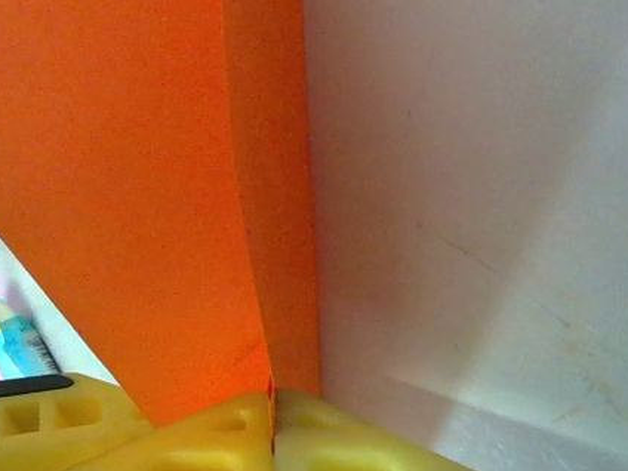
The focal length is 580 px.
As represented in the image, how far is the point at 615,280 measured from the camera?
77 mm

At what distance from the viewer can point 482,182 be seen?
0.278 ft

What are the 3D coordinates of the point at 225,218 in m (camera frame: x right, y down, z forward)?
(-0.017, -0.003, 0.114)

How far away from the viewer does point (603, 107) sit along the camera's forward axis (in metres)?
0.070

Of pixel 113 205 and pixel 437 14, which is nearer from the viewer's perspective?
pixel 437 14

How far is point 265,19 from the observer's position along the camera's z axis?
0.088 meters

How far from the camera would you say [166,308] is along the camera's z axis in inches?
4.88

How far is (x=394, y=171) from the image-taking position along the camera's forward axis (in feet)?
0.310

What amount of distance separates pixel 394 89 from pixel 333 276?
0.040 meters

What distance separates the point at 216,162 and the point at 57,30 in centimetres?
4.3

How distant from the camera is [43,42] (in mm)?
114

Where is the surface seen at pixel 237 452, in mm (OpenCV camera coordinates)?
(-9, 27, 72)

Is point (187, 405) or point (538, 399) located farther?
point (187, 405)

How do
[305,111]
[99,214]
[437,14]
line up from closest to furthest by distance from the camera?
1. [437,14]
2. [305,111]
3. [99,214]

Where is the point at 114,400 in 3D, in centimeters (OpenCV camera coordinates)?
(-4.7, 3.9, 13.5)

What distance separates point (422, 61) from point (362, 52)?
0.43 inches

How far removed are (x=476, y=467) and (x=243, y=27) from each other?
85 mm

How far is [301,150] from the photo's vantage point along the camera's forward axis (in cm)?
10.2

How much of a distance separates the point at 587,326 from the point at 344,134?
0.046 meters

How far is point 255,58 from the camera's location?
8.9 cm

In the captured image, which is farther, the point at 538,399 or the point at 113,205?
the point at 113,205

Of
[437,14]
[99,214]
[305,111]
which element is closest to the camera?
[437,14]
